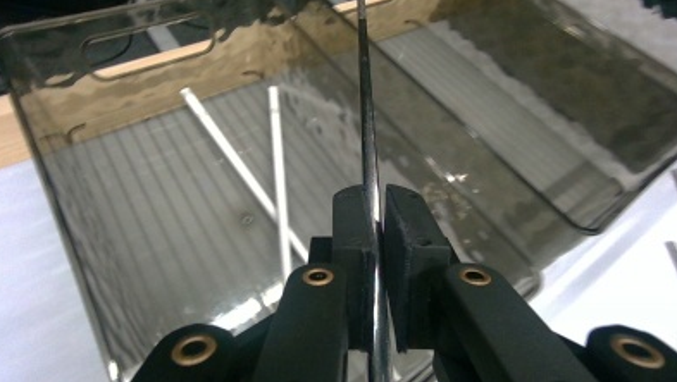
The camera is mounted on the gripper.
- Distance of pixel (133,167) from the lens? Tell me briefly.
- About 24.8 cm.
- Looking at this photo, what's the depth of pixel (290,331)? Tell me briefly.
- Pixel (290,331) sits about 5.7 cm away.
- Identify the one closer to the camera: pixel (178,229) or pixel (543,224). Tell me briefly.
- Pixel (543,224) sits closer.
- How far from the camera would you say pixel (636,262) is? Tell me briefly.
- About 25.6 cm.
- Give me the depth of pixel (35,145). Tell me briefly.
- About 16.2 cm from the camera.
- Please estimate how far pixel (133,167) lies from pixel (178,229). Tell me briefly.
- That's roughly 5.9 cm.
